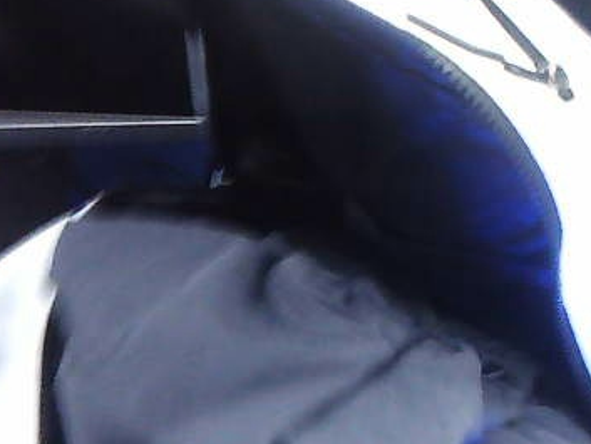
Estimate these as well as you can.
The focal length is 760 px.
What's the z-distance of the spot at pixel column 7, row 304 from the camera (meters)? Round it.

0.38 meters

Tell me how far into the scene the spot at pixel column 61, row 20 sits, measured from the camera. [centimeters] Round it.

49 centimeters

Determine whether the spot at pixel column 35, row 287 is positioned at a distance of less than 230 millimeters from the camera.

Nope

